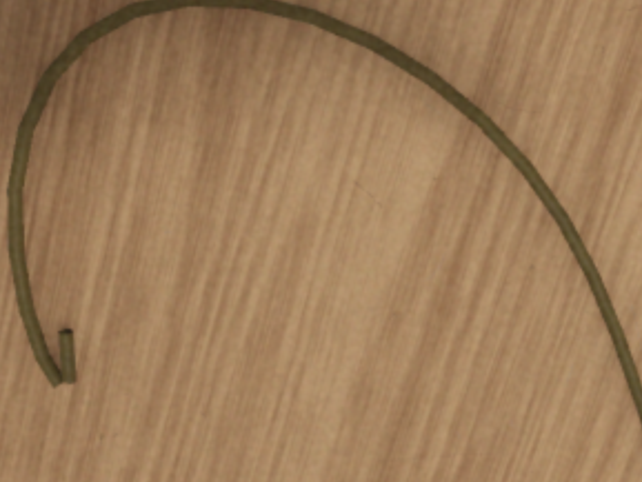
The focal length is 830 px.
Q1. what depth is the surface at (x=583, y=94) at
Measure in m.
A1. approx. 0.220 meters

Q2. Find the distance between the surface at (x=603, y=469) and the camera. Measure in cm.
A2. approx. 25.6 centimeters

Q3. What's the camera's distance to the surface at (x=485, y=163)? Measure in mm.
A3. approx. 229 millimeters

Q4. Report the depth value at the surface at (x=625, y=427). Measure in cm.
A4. approx. 25.1 centimeters

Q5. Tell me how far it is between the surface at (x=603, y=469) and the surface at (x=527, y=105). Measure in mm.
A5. approx. 117 millimeters

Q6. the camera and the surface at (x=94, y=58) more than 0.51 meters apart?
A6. no

